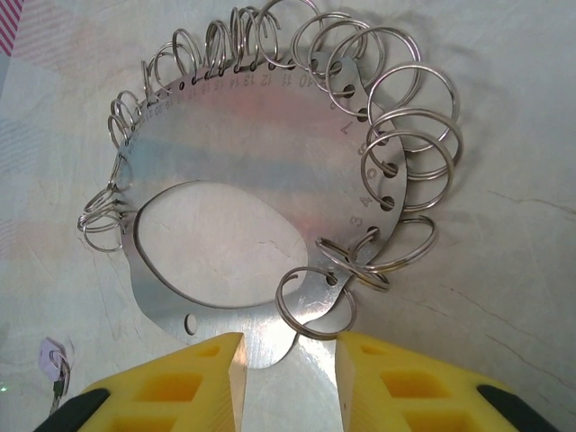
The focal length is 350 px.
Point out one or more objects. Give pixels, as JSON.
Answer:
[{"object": "keyring", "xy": [331, 278]}]

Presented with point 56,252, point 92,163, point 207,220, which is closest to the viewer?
point 207,220

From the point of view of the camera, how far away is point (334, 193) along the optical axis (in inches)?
4.40

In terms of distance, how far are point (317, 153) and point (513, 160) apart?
56 mm

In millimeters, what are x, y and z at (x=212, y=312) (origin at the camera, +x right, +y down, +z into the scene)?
(-29, 39, 144)

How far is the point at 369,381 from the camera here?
0.066 metres

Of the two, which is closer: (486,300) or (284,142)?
(486,300)

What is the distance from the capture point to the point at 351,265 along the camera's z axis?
0.346ft

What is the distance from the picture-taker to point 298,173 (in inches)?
4.80

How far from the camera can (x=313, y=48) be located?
12.2 centimetres

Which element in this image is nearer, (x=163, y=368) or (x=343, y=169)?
(x=163, y=368)

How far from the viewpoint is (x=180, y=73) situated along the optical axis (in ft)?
0.580

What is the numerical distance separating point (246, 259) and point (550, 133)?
0.324 ft

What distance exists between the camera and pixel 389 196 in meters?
0.099

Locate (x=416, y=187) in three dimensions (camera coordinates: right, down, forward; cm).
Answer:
(3.6, -0.8, 9.5)

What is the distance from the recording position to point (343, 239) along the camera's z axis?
10.8cm

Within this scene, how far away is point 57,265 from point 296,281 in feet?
0.745

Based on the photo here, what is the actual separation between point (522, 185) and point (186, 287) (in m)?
0.130
